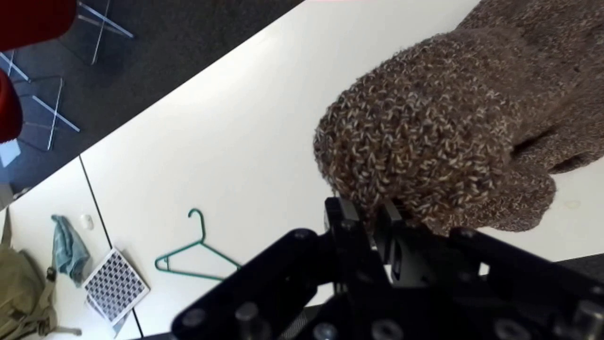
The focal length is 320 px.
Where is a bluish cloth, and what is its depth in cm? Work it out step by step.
Pixel: (70, 250)
Endpoints: (70, 222), (72, 280)
Size in pixels = sqrt((72 - 70)^2 + (280 - 222)^2) = 58 px
Real size: about 23.0 cm
Distance = focal length * real size / size in pixels = 320 * 23.0 / 58 = 126.9 cm
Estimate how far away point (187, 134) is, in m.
1.00
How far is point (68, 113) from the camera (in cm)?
256.3
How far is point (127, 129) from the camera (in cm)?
112.1
